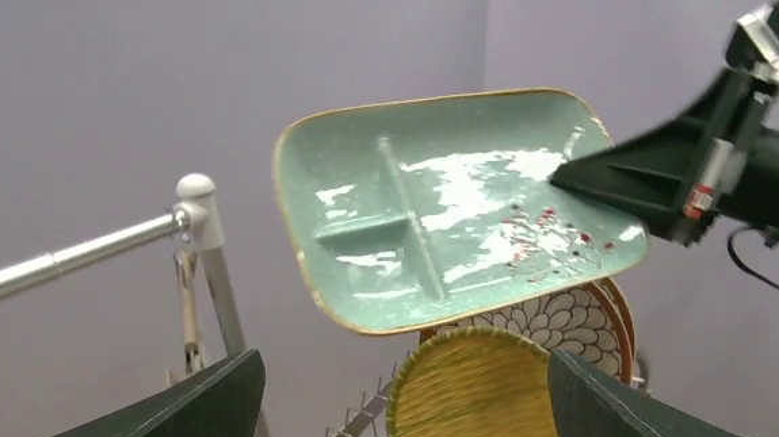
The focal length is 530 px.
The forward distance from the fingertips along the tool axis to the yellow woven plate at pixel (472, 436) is 119 millimeters.
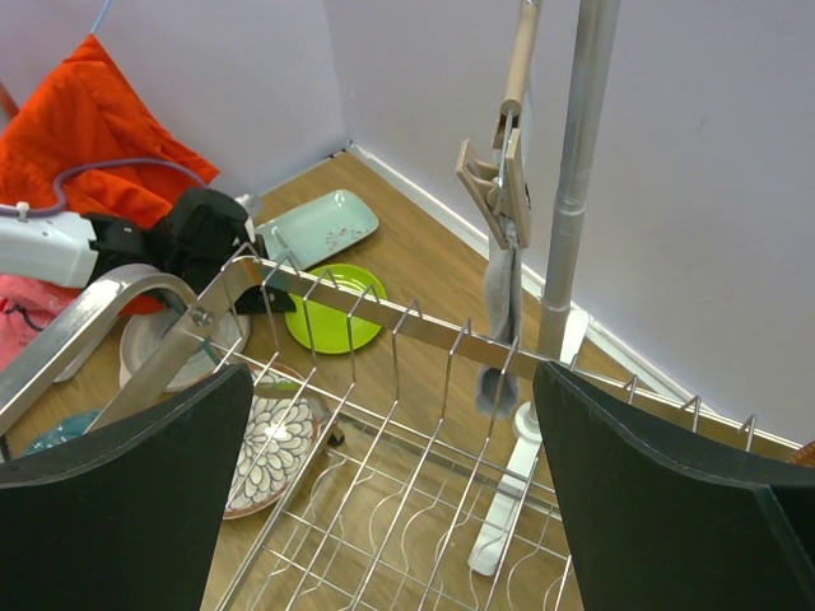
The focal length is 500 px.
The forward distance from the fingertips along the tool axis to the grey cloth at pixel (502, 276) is 103 millimeters.
